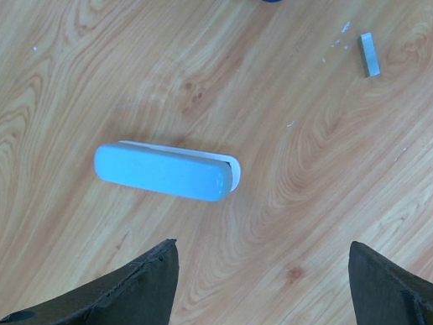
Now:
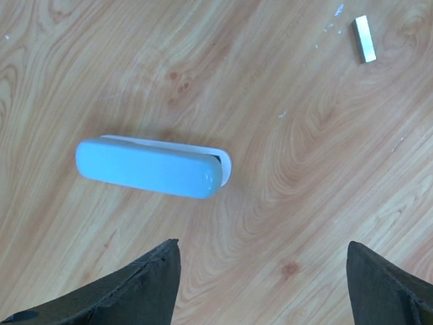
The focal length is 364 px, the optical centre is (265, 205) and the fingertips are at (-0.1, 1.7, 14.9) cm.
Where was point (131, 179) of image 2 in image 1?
[145, 182]
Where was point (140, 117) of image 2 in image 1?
[155, 125]
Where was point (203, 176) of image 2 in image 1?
[214, 180]
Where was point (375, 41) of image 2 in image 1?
[379, 57]
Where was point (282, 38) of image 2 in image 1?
[291, 52]
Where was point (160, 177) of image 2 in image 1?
[173, 180]
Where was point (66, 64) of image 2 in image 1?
[88, 74]
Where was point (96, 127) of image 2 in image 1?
[114, 133]
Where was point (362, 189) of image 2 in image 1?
[366, 197]
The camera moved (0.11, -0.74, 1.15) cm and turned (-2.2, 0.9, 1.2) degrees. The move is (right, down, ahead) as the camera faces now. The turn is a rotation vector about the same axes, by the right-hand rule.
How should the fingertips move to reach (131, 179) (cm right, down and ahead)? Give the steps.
Match in image 1: (145, 182)
Lens distortion: small
Without the rotation = (145, 182) rotated by (2.2, -0.9, -1.2) degrees = (138, 170)
Disparity in y = 170 - 179 = -9 px, too small to triangulate
Depth: about 24.5 cm
Right of the camera = (x - centre x) * depth / focal length = (131 - 265) * 24.5 / 364 = -9.0 cm
Down from the camera = (y - centre y) * depth / focal length = (179 - 205) * 24.5 / 364 = -1.8 cm
Offset = (right, down, depth) - fingertips = (-9.0, -1.8, 24.5) - (-0.1, 1.7, 14.9) = (-8.9, -3.5, 9.6) cm
Would the fingertips close on that exact spot? no
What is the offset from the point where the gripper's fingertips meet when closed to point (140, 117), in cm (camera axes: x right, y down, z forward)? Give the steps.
Match in image 1: (155, 125)
Lens distortion: small
Without the rotation = (155, 125) rotated by (2.2, -0.9, -1.2) degrees = (146, 112)
Disparity in x = 146 - 140 = 6 px, too small to triangulate
Depth: about 27.7 cm
Right of the camera = (x - centre x) * depth / focal length = (140 - 265) * 27.7 / 364 = -9.5 cm
Down from the camera = (y - centre y) * depth / focal length = (117 - 205) * 27.7 / 364 = -6.7 cm
Offset = (right, down, depth) - fingertips = (-9.5, -6.7, 27.7) - (-0.1, 1.7, 14.9) = (-9.4, -8.4, 12.8) cm
Would the fingertips close on that exact spot? no
